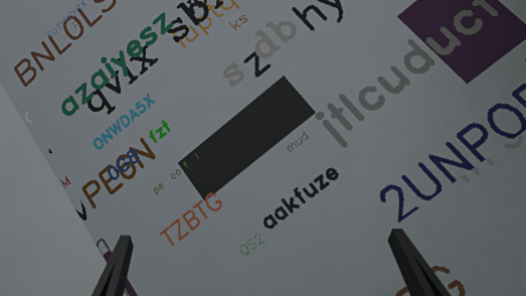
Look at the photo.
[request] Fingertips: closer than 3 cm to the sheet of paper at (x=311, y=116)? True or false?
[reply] false
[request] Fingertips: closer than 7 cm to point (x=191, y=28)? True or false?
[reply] false
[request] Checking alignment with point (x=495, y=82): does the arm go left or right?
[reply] right
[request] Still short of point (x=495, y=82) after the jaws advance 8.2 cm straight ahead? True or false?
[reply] false
